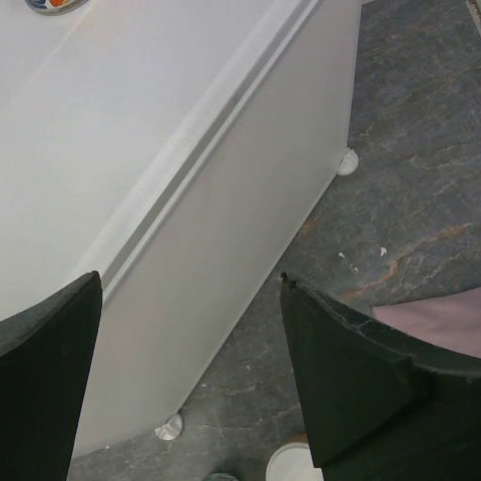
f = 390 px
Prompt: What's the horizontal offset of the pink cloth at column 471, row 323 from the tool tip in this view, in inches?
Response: 10.8 inches to the right

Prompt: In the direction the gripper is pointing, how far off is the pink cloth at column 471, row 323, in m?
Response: about 0.096 metres

